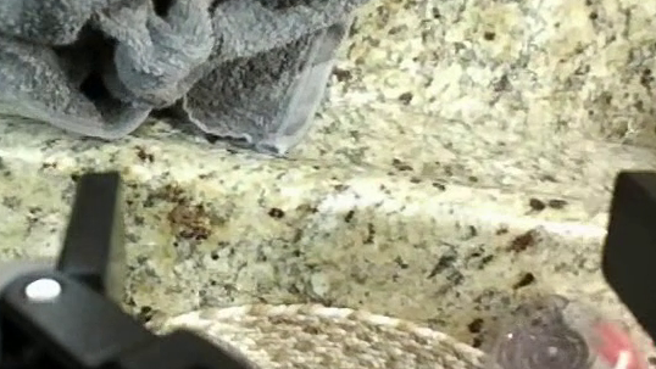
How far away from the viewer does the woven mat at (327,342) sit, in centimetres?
Roughly 46.5 cm from the viewpoint.
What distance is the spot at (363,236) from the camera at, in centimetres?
Maybe 43.7 cm.
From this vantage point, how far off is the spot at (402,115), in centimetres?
53.2 cm.
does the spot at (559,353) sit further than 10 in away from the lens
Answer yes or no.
Yes.
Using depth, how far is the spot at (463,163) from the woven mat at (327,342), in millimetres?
About 123 mm apart.
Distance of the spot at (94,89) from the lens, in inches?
Depth: 15.1 in.
